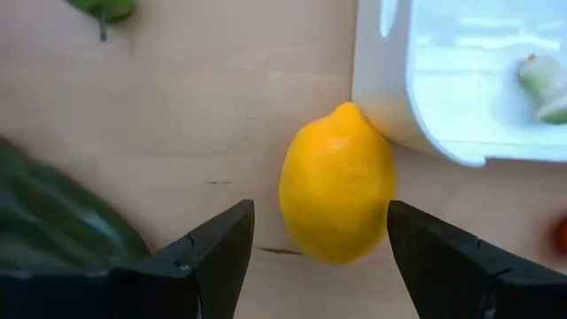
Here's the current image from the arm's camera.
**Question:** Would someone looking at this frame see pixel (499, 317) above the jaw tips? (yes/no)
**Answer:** No.

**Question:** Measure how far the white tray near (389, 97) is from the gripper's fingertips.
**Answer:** Right now, the white tray is 5.3 centimetres from the gripper tips.

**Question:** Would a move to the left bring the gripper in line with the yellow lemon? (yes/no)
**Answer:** no

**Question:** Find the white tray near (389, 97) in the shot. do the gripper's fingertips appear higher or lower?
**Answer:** In the shot, the gripper's fingertips appear lower than the white tray near (389, 97).

